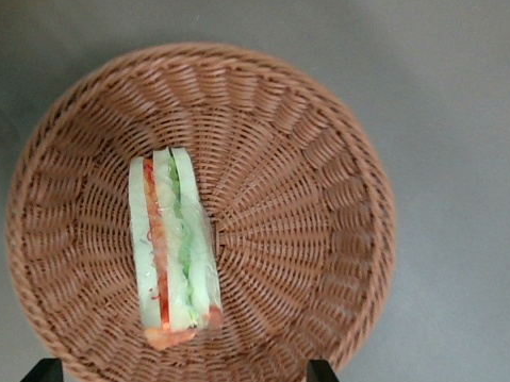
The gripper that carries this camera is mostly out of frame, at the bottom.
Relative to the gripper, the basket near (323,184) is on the right.
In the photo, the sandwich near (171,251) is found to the left of the gripper.
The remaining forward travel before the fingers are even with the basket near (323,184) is 18.8 centimetres.
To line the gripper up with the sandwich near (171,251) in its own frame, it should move 1.8 centimetres left and 2.2 centimetres up.
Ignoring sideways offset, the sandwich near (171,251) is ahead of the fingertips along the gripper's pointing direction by 11.1 centimetres.
